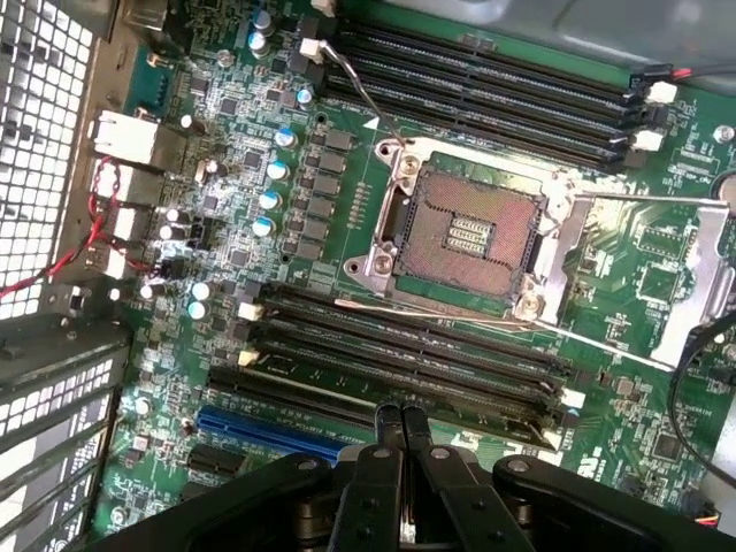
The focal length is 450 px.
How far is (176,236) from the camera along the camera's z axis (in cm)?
20.7

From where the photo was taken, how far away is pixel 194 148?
21.1 centimetres

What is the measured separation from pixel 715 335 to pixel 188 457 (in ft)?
0.790

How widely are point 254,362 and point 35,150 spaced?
112 millimetres

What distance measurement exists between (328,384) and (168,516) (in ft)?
0.376

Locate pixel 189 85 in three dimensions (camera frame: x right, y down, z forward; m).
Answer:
(-0.083, -0.091, 0.208)

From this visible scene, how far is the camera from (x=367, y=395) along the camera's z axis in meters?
0.193

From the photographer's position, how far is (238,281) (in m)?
0.215

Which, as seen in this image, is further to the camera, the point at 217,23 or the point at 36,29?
the point at 217,23

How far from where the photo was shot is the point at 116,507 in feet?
0.738

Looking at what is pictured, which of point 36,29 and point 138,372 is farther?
point 138,372

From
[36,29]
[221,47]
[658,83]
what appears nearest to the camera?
[36,29]

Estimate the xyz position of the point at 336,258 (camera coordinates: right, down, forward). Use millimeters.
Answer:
(-14, -11, 212)

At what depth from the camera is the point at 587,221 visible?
7.60 inches

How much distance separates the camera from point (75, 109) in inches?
6.71

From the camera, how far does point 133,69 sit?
0.194 metres

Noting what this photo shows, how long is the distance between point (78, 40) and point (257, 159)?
0.078 m

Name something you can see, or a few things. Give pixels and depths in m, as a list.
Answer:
- empty CPU socket (466, 237): 0.209 m
